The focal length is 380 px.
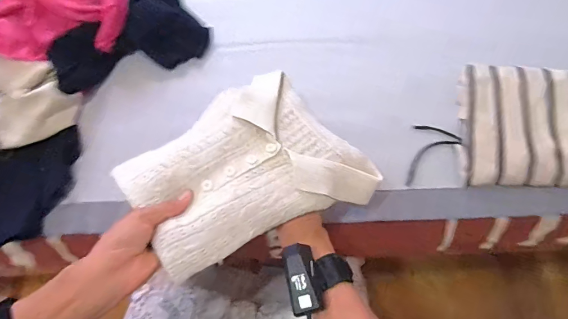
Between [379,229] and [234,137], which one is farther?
[379,229]

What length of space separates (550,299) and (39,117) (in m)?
1.214

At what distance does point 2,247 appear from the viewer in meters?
0.557

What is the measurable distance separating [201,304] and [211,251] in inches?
9.17

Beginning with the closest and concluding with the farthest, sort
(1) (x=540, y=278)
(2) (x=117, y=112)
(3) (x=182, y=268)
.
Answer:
1. (3) (x=182, y=268)
2. (2) (x=117, y=112)
3. (1) (x=540, y=278)

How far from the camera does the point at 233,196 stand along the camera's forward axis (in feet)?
1.404

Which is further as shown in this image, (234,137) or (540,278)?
(540,278)

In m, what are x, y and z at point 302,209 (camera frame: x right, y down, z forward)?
(0.022, 0.060, 0.453)

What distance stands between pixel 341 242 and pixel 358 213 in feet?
0.191

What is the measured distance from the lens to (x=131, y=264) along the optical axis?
1.242 feet

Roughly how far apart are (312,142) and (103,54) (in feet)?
1.378

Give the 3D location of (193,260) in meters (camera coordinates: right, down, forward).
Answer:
(-0.096, 0.107, 0.403)

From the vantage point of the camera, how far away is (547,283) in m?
0.970

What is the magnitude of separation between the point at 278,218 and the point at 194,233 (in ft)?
0.314

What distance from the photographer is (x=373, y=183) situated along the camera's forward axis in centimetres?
49.2

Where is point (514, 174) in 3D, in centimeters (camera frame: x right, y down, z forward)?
(34.3, 2.3, 56.5)

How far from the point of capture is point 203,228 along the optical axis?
1.347 feet

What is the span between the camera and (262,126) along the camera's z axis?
496 millimetres

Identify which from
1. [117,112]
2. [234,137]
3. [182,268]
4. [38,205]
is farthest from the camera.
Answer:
[117,112]

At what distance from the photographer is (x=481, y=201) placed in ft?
1.913

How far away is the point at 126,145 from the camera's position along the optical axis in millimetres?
642

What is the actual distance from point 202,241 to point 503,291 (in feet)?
3.168

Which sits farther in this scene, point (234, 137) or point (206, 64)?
point (206, 64)
